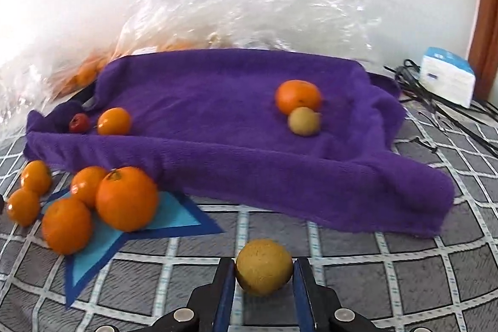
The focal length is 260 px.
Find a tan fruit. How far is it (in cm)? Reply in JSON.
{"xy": [264, 267], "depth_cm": 10.8}
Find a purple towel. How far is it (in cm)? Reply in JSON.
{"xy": [216, 147], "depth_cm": 15.2}
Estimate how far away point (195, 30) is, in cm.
34.9
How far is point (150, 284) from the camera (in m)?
0.132
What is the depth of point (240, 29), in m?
0.327
